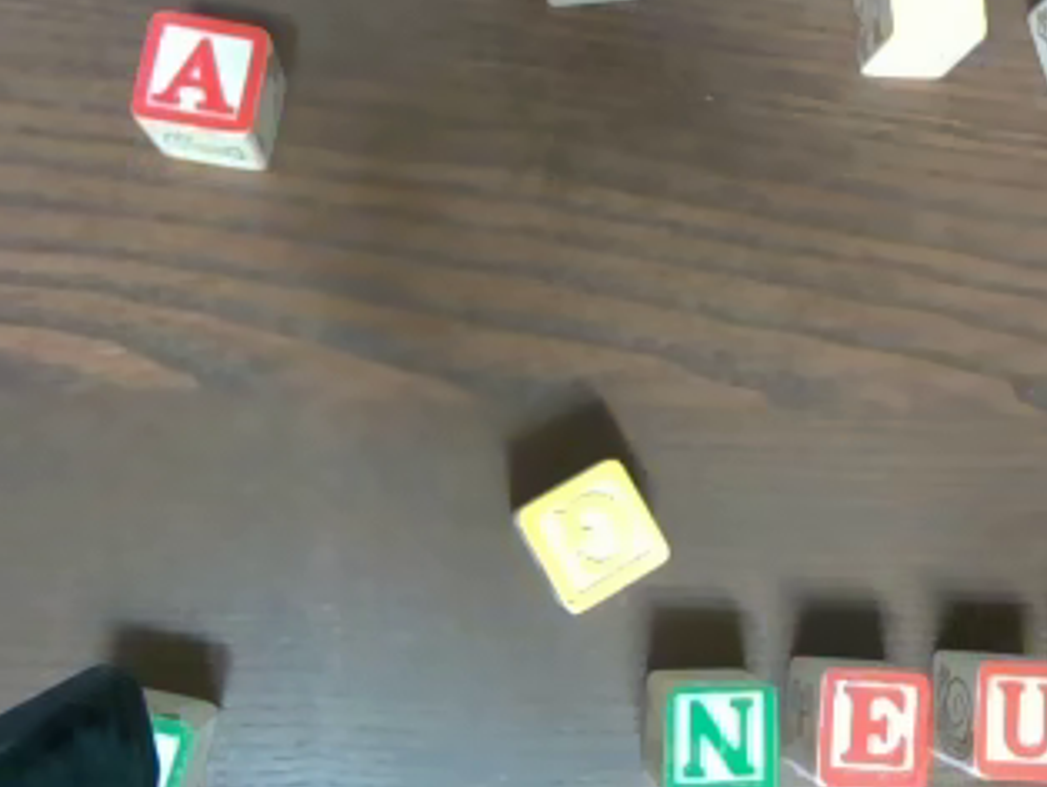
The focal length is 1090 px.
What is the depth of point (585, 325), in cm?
31.8
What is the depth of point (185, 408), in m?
0.293
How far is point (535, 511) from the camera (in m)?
0.277
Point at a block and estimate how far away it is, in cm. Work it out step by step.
Position in the image: (588, 528)
Opposite edges: (542, 565), (646, 505)
Size in pixels = sqrt((646 - 542)**2 + (565 - 505)**2) = 120 px
Physical size ~ 3.1 cm
Distance from the camera = focal length * physical size / size in pixels = 1090 * 3.1 / 120 = 28.2 cm
